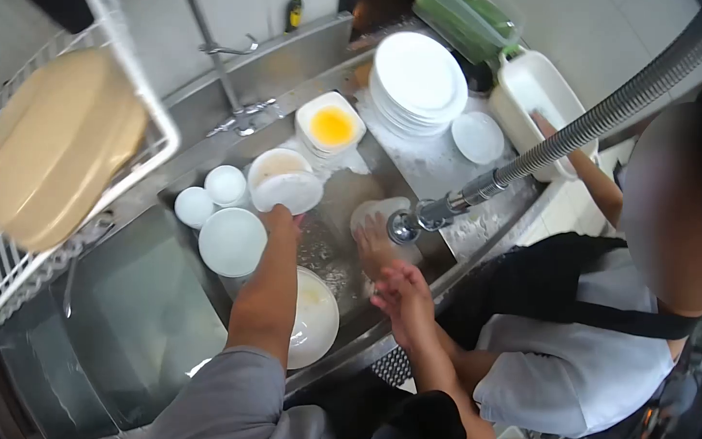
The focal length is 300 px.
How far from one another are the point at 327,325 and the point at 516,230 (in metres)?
0.532

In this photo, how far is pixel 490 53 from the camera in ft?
2.561

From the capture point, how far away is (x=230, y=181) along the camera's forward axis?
0.743 meters

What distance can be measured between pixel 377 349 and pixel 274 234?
13.26 inches

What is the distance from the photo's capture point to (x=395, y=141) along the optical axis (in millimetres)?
732

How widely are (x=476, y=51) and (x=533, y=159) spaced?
80.2 centimetres

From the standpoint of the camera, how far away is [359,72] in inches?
29.78

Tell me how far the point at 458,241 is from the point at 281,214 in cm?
45.3

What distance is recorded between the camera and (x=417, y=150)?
0.745m

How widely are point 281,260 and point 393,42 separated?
0.546 meters

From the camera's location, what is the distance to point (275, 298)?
0.462 m

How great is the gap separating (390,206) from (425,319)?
0.338 m

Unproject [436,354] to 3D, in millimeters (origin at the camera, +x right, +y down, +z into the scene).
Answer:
(137, 205, 411)

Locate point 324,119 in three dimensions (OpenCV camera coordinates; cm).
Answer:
(-6.7, -26.5, 76.2)

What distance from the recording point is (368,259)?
661 millimetres

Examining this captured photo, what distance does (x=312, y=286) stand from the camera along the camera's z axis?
685 mm

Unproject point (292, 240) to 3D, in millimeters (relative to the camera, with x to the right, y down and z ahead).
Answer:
(-121, 44, 614)

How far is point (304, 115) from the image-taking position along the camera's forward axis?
0.713 m
